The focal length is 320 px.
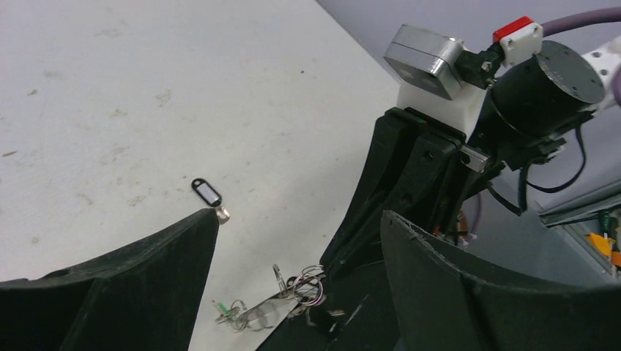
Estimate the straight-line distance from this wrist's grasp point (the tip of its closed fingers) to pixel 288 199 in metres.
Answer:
0.324

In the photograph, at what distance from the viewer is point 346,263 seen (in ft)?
0.744

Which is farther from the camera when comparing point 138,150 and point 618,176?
point 618,176

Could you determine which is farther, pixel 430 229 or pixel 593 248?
pixel 593 248

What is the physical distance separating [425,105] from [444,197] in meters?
0.066

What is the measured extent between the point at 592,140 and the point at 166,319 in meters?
0.833

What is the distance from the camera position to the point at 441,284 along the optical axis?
7.9 centimetres

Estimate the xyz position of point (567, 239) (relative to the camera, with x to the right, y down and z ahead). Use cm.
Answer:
(61.6, 14.3, 74.4)

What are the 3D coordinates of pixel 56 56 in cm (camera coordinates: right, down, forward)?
(-34.7, -16.9, 43.1)

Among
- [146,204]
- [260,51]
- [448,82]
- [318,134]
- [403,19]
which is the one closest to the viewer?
[448,82]

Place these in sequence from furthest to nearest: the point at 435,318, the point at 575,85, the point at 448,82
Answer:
the point at 575,85 > the point at 448,82 > the point at 435,318

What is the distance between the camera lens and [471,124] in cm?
20.5

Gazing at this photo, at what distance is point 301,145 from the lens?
1.761 feet

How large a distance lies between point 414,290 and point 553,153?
0.270m

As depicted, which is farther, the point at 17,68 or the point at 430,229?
the point at 17,68

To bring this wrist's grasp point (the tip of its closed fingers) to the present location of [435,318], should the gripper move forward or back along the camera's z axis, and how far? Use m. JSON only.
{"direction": "back", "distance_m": 0.066}

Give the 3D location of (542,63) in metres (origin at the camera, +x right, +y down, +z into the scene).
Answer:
(0.153, -0.076, 0.204)

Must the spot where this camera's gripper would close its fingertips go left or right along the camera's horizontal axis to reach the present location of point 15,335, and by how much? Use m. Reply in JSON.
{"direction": "left", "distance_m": 0.043}

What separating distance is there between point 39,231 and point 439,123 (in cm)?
39.5

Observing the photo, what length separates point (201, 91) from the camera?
506 mm

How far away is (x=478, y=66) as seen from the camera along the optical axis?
0.557 feet

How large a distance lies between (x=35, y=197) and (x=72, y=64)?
20.6 centimetres

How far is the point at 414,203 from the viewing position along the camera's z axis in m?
0.211

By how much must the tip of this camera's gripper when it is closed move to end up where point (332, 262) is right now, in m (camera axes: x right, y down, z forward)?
(0.023, 0.043, 0.082)

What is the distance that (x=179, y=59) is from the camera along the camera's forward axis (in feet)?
1.708

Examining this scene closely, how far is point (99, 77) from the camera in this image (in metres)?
0.442

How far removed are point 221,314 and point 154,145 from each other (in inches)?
9.36
